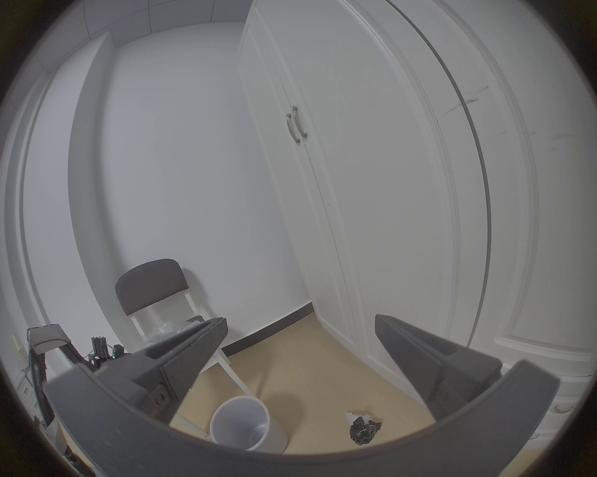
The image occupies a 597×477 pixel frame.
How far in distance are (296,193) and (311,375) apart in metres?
0.890

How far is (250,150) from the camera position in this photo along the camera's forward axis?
3.083 ft

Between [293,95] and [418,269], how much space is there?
1.891 feet

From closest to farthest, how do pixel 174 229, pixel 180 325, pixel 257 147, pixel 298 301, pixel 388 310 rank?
pixel 388 310, pixel 180 325, pixel 174 229, pixel 257 147, pixel 298 301

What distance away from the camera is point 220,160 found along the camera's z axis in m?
0.866

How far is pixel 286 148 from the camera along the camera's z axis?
1.796 feet

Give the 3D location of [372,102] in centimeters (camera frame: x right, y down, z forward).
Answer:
(13.6, -25.2, 22.1)

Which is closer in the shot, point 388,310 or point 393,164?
point 393,164

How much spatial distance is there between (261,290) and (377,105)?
107.2 cm

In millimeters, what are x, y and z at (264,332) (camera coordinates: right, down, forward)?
(-245, 666, 1042)

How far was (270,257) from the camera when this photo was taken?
1045 millimetres

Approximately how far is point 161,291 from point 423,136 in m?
1.094

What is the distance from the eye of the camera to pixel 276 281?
1075 mm

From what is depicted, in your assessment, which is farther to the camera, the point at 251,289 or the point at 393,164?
the point at 251,289

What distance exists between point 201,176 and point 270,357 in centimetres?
118.7

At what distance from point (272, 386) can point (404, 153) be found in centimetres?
106.1

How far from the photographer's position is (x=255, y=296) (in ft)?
3.329

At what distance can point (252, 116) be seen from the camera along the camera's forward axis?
0.711 meters

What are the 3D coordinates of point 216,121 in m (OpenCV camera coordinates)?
(-0.530, -0.767, 0.823)

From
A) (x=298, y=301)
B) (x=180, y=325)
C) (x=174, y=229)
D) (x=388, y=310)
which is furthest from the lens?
(x=298, y=301)

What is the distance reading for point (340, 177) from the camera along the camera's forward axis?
38.2 cm

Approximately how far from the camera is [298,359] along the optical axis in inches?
31.42

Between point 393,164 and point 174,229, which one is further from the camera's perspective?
point 174,229
